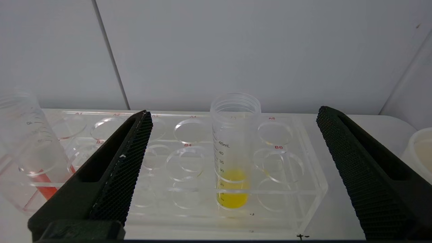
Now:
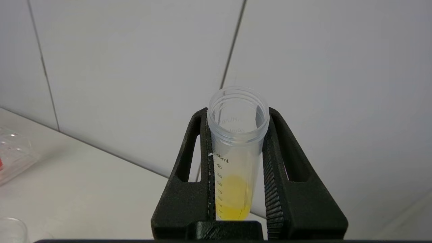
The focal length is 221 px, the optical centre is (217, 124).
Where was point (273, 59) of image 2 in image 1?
out of view
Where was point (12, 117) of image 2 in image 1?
out of view
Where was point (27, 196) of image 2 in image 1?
out of view
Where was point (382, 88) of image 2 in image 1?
out of view
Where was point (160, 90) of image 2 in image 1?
out of view
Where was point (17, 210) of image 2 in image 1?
out of view
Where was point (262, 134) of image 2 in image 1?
moved
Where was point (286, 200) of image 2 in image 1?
on the gripper
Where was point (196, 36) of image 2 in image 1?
out of view
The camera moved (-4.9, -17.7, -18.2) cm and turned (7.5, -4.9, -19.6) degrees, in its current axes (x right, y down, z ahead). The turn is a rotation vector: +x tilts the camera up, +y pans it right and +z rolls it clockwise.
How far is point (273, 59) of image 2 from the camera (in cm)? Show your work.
Match in image 1: out of view, so can't triangulate
Estimated depth ≈ 33.6 cm
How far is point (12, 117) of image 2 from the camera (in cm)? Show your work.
Match in image 1: out of view, so can't triangulate
Estimated depth ≈ 58.2 cm
